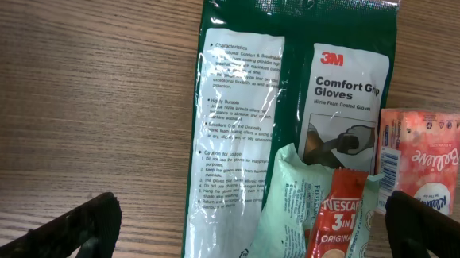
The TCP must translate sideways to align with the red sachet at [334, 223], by 0.042m to the right.
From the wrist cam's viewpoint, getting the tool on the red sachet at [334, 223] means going down.
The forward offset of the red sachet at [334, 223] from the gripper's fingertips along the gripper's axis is 0.023m.
